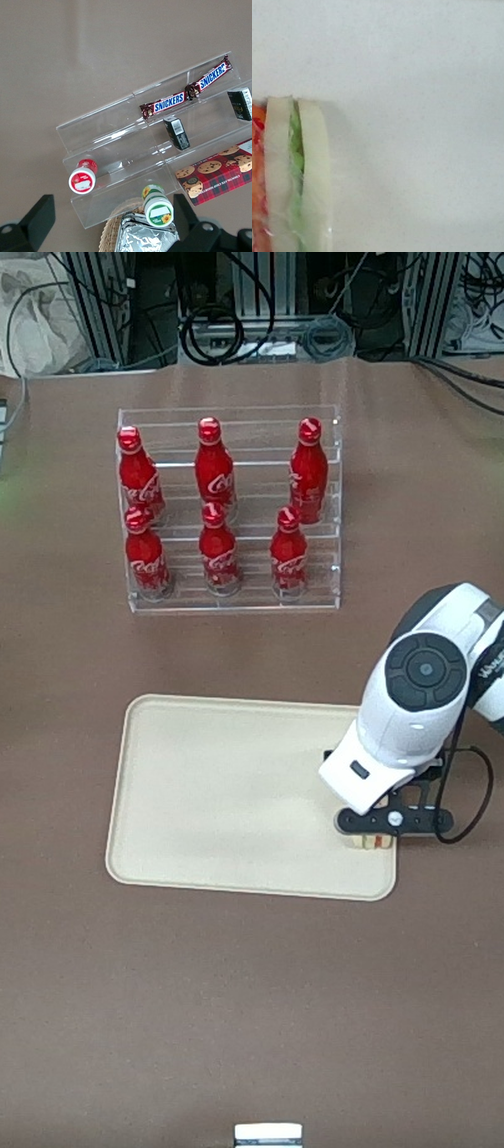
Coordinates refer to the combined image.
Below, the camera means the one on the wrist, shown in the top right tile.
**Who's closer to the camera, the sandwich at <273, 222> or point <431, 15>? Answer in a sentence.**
Between the sandwich at <273, 222> and point <431, 15>, the lens is nearest to the sandwich at <273, 222>.

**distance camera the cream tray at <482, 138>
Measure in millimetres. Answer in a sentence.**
In camera coordinates, the cream tray at <482, 138> has a depth of 239 mm.

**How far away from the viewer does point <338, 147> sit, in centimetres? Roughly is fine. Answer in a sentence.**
The estimated depth of point <338, 147> from the camera is 22 cm.

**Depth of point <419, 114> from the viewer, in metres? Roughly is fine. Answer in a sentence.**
Point <419, 114> lies at roughly 0.23 m from the camera.

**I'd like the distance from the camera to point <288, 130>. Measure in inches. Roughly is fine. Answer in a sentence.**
Along the camera's viewing axis, point <288, 130> is 7 in out.

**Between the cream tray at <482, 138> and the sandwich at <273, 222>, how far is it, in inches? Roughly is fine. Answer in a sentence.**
The 3D distance between the sandwich at <273, 222> and the cream tray at <482, 138> comes to 5 in.

